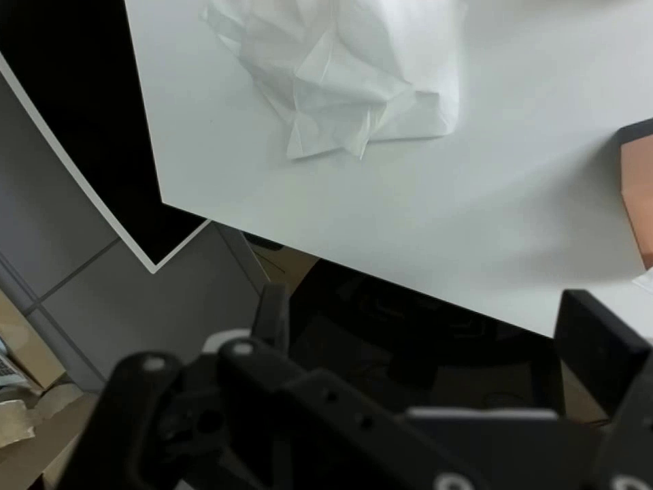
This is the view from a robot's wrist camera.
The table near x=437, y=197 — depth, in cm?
58 centimeters.

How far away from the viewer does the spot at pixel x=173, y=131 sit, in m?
0.69 meters.

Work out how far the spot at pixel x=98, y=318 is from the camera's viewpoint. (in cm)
132 centimeters.

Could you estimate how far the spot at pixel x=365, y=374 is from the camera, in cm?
81 centimeters.

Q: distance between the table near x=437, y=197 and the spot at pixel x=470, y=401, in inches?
14 inches.

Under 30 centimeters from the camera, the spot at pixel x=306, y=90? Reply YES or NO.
NO.

